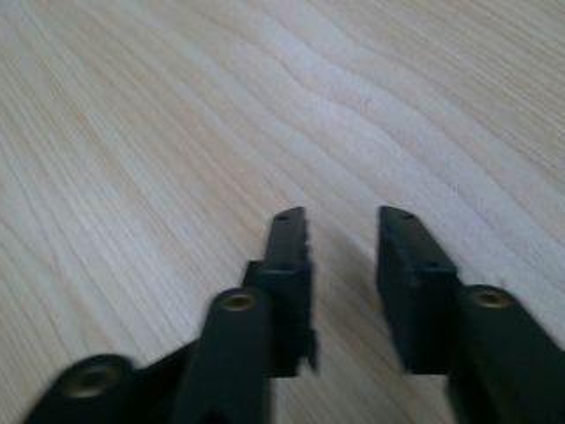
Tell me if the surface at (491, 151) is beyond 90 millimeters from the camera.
Yes

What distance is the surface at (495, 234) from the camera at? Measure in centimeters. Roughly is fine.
12 centimeters

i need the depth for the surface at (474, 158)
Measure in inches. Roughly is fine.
5 inches

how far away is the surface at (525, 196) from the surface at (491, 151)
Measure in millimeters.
19 millimeters

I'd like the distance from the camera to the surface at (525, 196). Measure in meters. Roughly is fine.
0.12 meters

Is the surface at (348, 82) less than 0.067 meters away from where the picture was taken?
No

